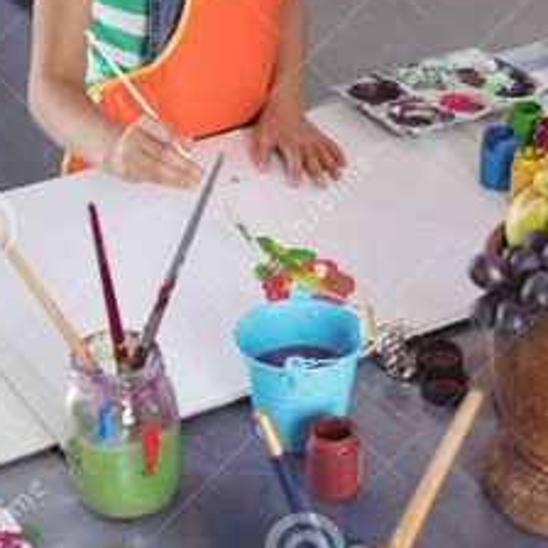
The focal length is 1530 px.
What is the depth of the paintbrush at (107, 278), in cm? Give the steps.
Opposite edges: (89, 204), (125, 366)
Physical span across the view ≈ 13.1 cm
Span in pixels = sqrt((125 - 89)^2 + (366 - 204)^2) = 166 px
Depth = focal length * physical span / span in pixels = 1530 * 13.1 / 166 = 120.7 cm
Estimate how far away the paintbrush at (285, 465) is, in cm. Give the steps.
Opposite edges: (258, 413), (303, 513)
Physical span across the view ≈ 7.9 cm
Span in pixels = sqrt((303 - 258)^2 + (513 - 413)^2) = 110 px
Depth = focal length * physical span / span in pixels = 1530 * 7.9 / 110 = 109.9 cm
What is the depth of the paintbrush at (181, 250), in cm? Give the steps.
Opposite edges: (217, 158), (137, 369)
Physical span across the view ≈ 18.1 cm
Span in pixels = sqrt((217 - 137)^2 + (369 - 158)^2) = 226 px
Depth = focal length * physical span / span in pixels = 1530 * 18.1 / 226 = 122.5 cm
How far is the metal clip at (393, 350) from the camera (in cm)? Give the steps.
Opposite edges: (397, 325), (397, 380)
Physical span across the view ≈ 5.2 cm
Span in pixels = 380 - 325 = 55 px
Depth = focal length * physical span / span in pixels = 1530 * 5.2 / 55 = 144.7 cm
